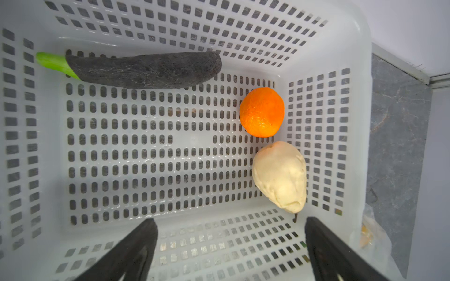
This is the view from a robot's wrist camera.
Q: If a vertical line through the gripper splits the frame and I delete the piece holding the green stem at (x=57, y=62), is it the right or left piece that gets deleted? Return JSON.
A: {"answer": "left"}
Q: After applying np.flipud to the image, which would appear higher, the round orange fruit at (x=261, y=112) or the green stem at (x=57, y=62)? Return JSON.
A: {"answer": "the round orange fruit"}
Q: From this camera angle, which side of the green stem at (x=57, y=62) should you search to find the round orange fruit at (x=261, y=112): left or right? Return JSON.
A: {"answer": "right"}
Q: Working up from the photo's lower edge, would the green stem at (x=57, y=62) be met later than the round orange fruit at (x=261, y=112)? Return JSON.
A: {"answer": "yes"}
